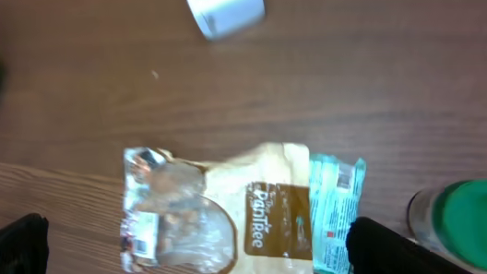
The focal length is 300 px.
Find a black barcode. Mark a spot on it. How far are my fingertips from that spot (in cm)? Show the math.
Where the fingertips would meet: at (205, 231), depth ≈ 9.5 cm
Black barcode: at (344, 172), depth ≈ 30.6 cm
Ahead = object depth − fingertip depth = 30.6 − 9.5 = 21.1 cm
Right of the fingertips ≈ 14.3 cm
Down from the fingertips ≈ 1.8 cm
Straight-line distance = √(ahead² + right² + down²) = √(21.1² + 14.3² + 1.8²) = 25.6 cm
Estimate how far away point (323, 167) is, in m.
0.31
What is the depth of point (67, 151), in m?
0.45
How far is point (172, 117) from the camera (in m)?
0.41
